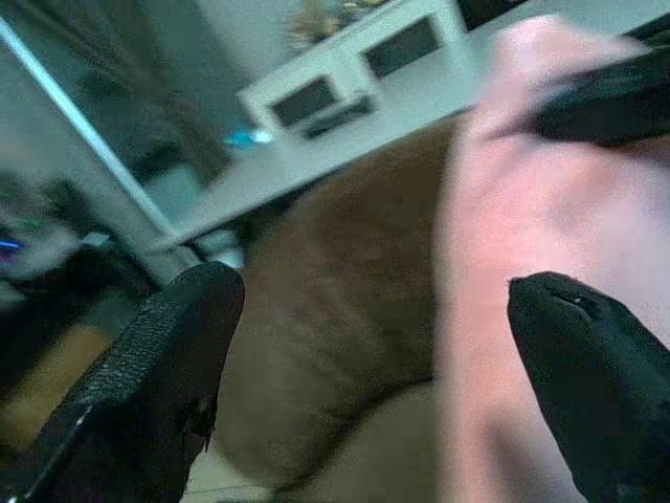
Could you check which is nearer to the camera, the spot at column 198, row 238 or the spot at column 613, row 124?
the spot at column 613, row 124

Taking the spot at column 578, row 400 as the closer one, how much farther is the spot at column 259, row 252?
around 69.1 centimetres

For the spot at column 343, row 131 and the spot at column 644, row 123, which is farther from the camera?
the spot at column 343, row 131

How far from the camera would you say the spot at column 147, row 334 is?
around 6.7 centimetres

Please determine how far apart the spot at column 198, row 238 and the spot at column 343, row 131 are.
around 41.9 centimetres

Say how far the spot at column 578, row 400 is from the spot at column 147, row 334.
around 7.3 centimetres

